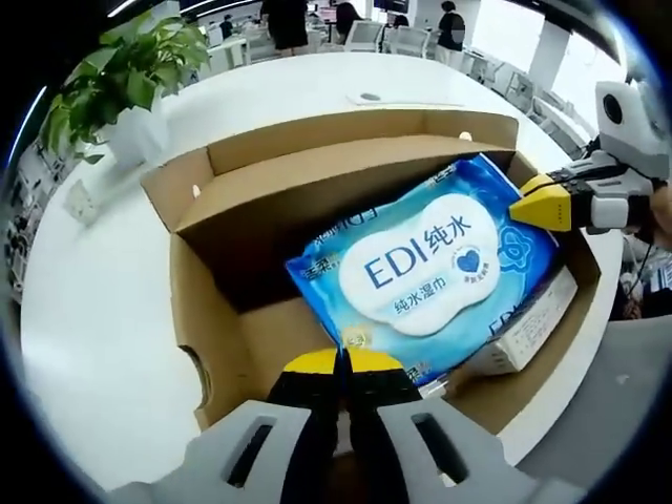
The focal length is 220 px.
So how far away from us is the blue-and-white soft plastic wet-wipe pack near (425, 271) in this picture? Use a full sentence. Seen from the camera, the blue-and-white soft plastic wet-wipe pack near (425, 271) lies at a depth of 125mm.
Under 60mm from the camera, the spot at (332, 281)? Return a boolean. False
Okay, how far behind the brown corrugated cardboard shoe box near (263, 200) does the spot at (327, 125) sit? Use a full sentence. The spot at (327, 125) is more remote from the camera than the brown corrugated cardboard shoe box near (263, 200) by 124mm.
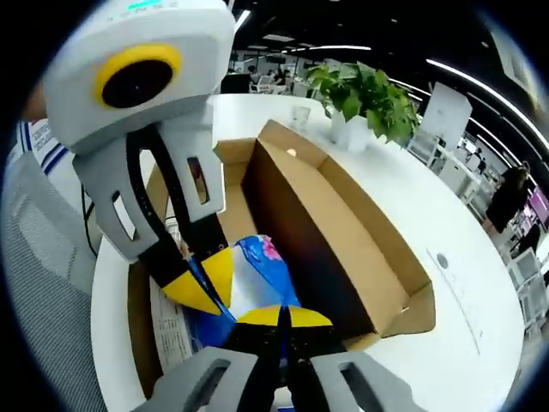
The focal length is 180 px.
So how far away from us is the spot at (178, 347) in this picture? Use a full sentence. Seen from the camera, the spot at (178, 347) lies at a depth of 86mm.
Under 460mm from the camera, the spot at (395, 265)? Return a boolean. True
Okay, how far behind the spot at (400, 183) does the spot at (407, 154) sit? Use a full sentence. The spot at (407, 154) is more remote from the camera than the spot at (400, 183) by 297mm.
